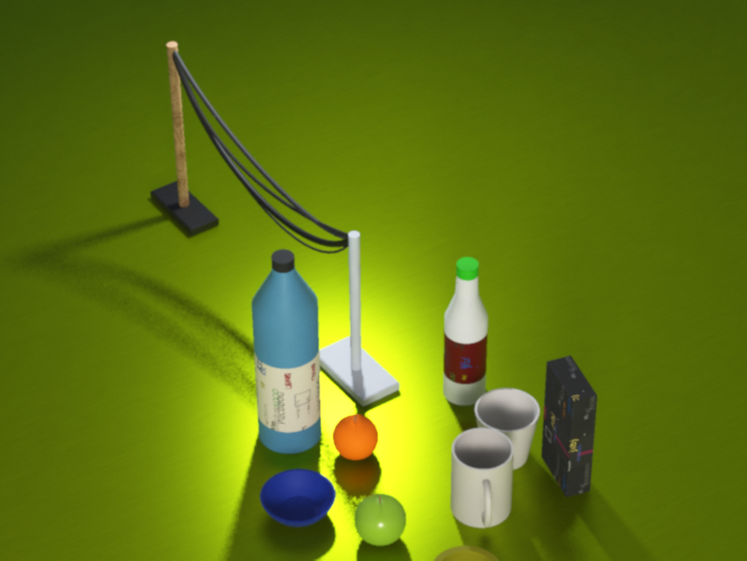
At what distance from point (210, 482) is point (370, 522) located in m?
0.26

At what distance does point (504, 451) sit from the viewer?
292.2 cm

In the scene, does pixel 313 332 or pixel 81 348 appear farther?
pixel 81 348

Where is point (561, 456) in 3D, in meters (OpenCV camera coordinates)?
(0.251, 0.235, 2.946)

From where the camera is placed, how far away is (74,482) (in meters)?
2.99

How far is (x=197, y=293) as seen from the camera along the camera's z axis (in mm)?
3305

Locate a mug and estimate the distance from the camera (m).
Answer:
[482, 477], 2.865 m

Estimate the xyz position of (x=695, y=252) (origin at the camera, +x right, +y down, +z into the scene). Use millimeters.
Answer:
(491, -42, 3372)

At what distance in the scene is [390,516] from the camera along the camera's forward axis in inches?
112.68

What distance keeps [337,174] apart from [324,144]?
85mm

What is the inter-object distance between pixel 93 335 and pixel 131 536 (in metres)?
0.42

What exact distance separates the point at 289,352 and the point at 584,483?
434mm

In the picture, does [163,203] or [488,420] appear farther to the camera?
[163,203]

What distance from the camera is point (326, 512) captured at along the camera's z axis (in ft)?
9.53

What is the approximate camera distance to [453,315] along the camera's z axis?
3023 millimetres

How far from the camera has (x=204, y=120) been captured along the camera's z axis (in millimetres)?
3263

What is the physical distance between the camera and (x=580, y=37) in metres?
3.84

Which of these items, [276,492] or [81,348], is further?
[81,348]
